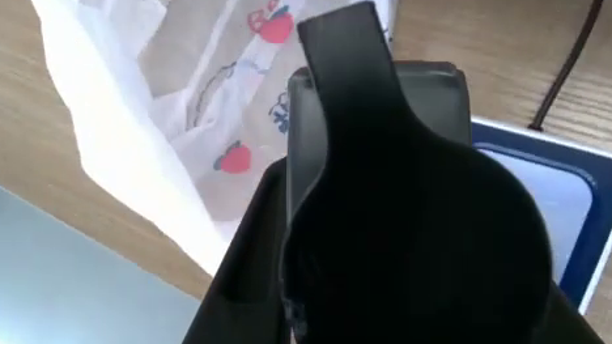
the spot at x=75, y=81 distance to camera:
0.25 m
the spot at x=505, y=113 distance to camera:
0.24 m
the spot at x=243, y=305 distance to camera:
0.08 m
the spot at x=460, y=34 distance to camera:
0.26 m
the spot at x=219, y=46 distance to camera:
0.34 m
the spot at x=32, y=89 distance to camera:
0.41 m
